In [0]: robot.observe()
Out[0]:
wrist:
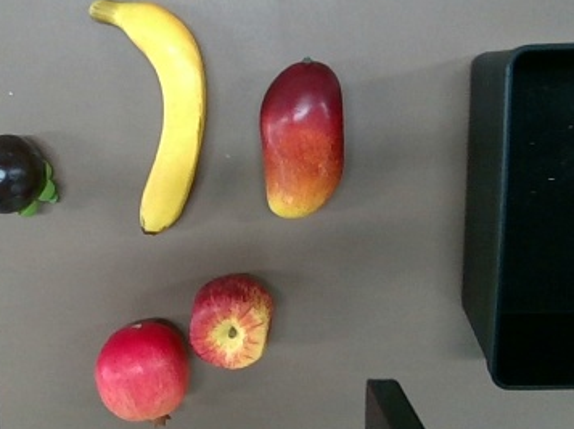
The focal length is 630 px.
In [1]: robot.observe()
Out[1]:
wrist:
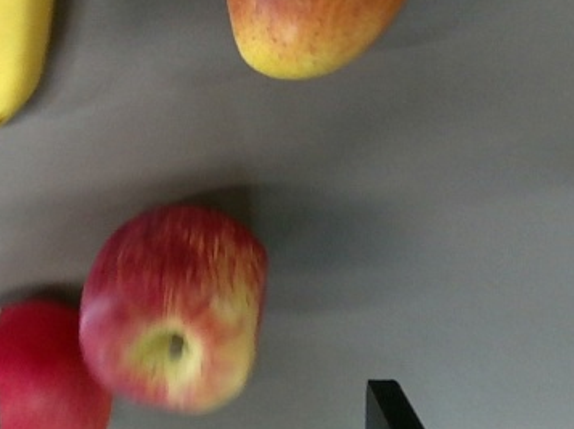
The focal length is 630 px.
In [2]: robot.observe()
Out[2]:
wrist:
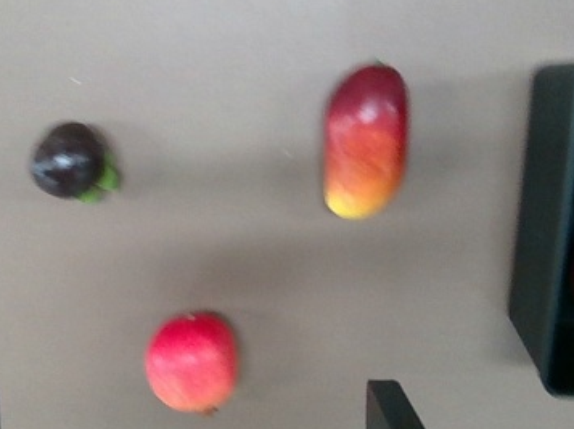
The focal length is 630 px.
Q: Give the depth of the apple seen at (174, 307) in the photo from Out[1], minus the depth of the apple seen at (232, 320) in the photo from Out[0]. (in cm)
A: -27.1 centimeters
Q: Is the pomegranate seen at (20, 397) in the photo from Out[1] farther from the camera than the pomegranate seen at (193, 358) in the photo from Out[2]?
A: No
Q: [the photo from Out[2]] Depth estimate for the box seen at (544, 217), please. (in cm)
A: 46.0 centimeters
